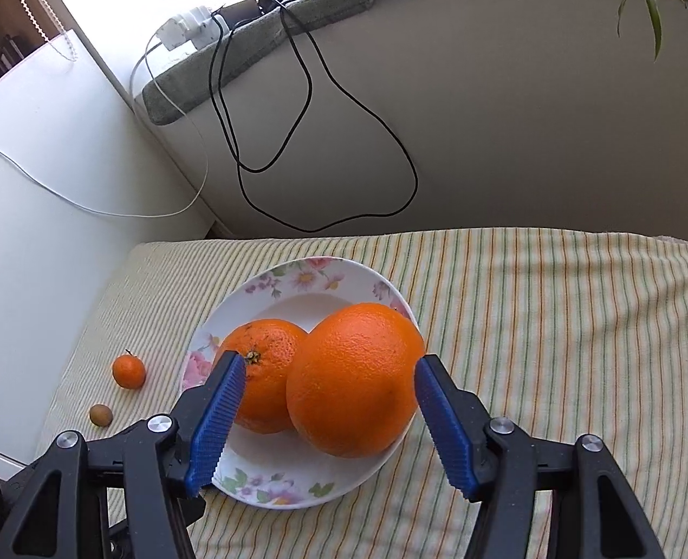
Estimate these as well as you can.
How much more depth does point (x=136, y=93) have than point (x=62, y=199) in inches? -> 3 inches
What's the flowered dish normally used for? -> Serving or holding food
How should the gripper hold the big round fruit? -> Gently, without squeezing hard
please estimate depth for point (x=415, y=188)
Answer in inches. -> 18 inches
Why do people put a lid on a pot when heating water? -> It traps heat so the water boils sooner.
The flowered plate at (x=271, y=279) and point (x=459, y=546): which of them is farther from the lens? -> the flowered plate at (x=271, y=279)
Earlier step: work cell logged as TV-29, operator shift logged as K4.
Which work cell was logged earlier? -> TV-29
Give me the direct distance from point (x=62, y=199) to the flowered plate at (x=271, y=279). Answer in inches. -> 16 inches
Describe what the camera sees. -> A two-fingered gripper with blue pads is over two orange fruits on a flowered plate, on a striped cloth with two smaller round items to the left and cables behind.
